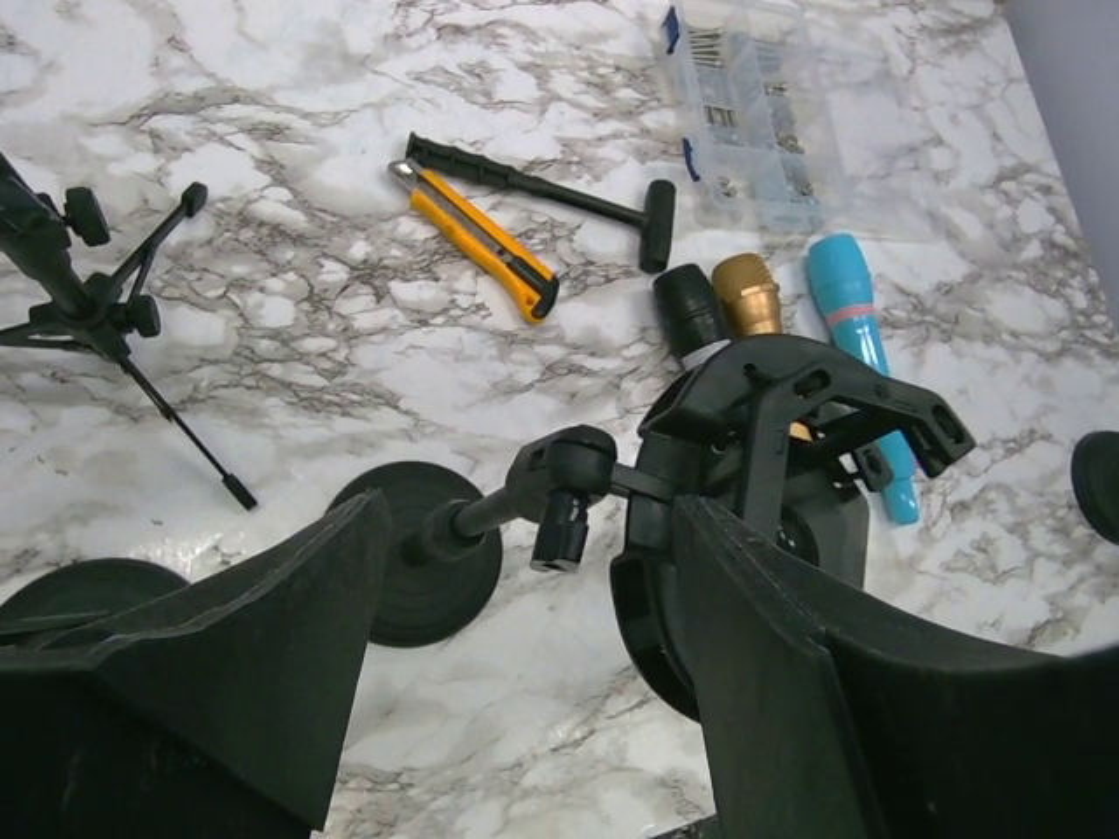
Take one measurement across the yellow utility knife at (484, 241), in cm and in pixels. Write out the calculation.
Real size ≈ 14.3 cm
Edges: (402, 159), (551, 308)
Apparent size = √((551 - 402)² + (308 - 159)²) = 211 px
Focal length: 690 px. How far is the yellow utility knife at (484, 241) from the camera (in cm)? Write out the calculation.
Depth = focal length · real size / apparent size = 690 · 14.3 / 211 = 46.8 cm
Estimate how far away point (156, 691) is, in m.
0.06
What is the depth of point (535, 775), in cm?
40.9
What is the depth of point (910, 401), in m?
0.20
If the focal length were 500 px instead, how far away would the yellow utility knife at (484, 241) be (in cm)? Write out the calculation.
Depth = focal length · real size / apparent size = 500 · 14.3 / 211 = 33.9 cm
